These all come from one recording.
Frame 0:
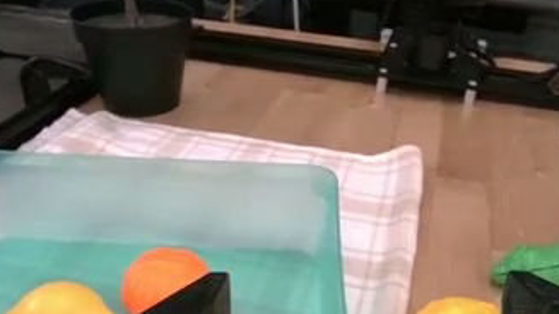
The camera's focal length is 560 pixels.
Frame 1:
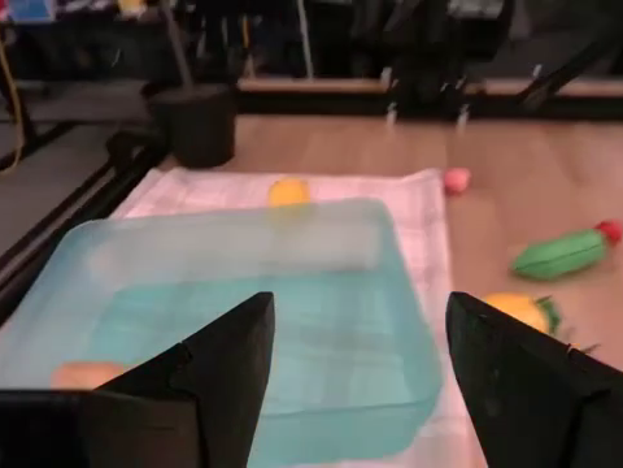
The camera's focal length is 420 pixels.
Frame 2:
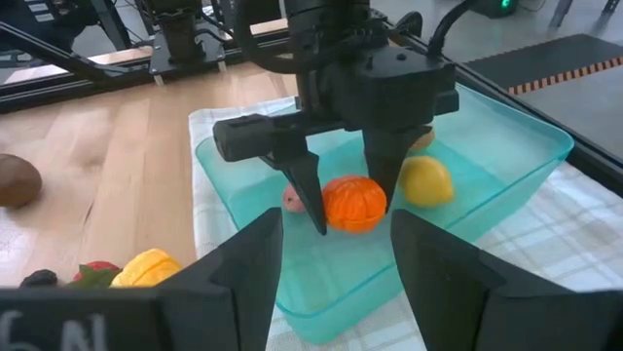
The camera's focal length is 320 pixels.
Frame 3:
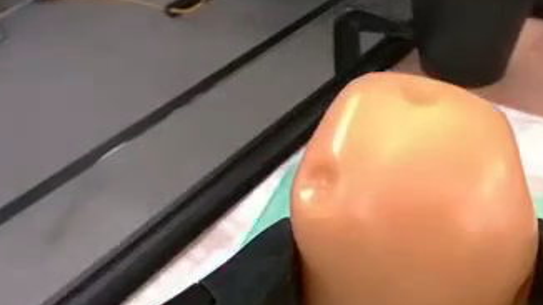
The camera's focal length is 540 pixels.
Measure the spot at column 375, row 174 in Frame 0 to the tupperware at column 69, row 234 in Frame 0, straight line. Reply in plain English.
About 25.4 cm apart.

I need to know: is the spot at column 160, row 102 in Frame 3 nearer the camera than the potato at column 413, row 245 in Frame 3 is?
No.

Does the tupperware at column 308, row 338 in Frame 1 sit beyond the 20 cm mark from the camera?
Yes.

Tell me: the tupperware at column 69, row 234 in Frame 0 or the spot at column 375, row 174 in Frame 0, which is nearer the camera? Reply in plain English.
The tupperware at column 69, row 234 in Frame 0 is closer.

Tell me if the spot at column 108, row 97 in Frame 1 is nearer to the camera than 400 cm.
Yes.

